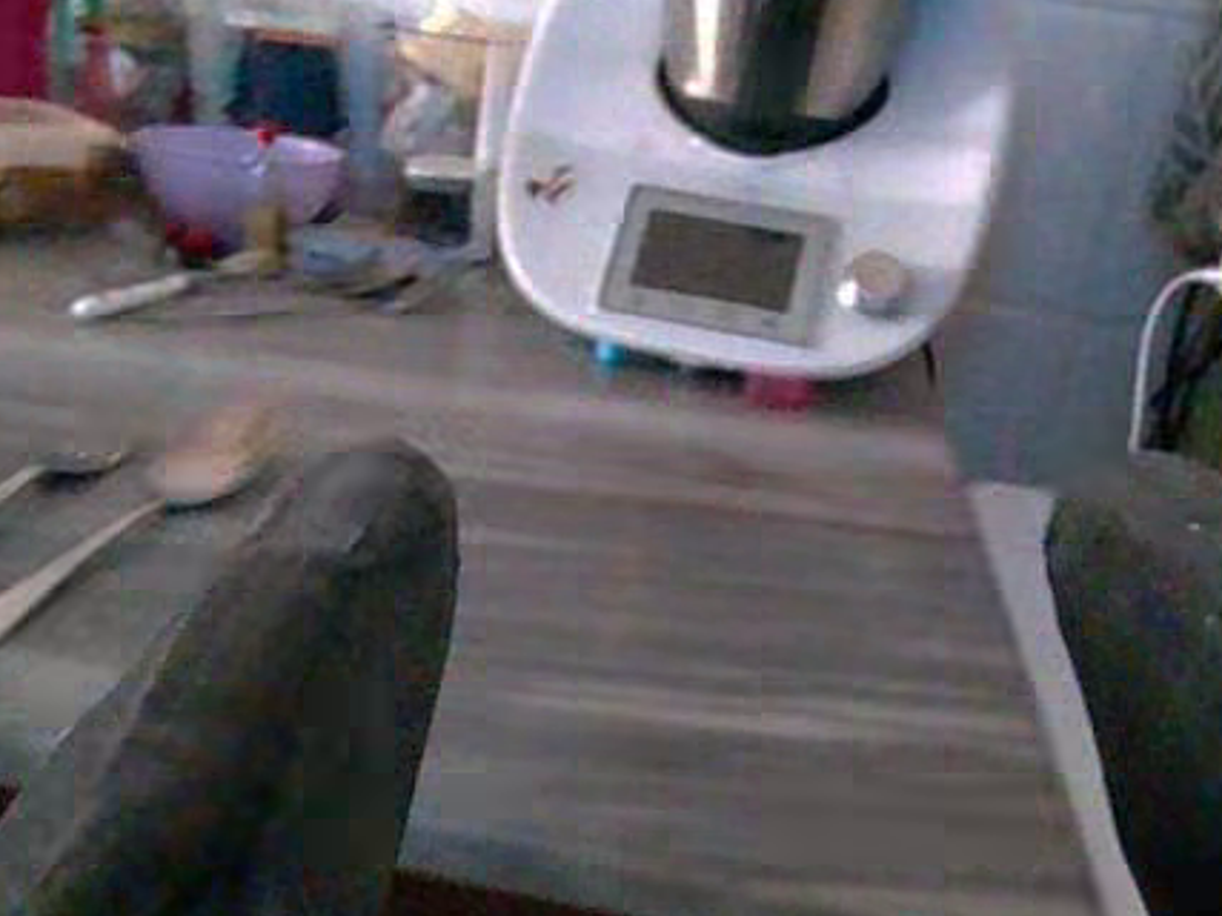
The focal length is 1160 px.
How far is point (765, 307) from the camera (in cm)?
63.1
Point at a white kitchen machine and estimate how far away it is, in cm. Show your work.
Position in the image: (756, 135)
Edge pixels: (541, 15), (1004, 122)
Apparent size = √((1004 − 541)² + (122 − 15)²) = 475 px
True size ≈ 28.8 cm
Distance from the camera = focal length × true size / apparent size = 1160 × 28.8 / 475 = 70.3 cm
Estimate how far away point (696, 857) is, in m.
0.28
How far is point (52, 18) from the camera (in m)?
0.85
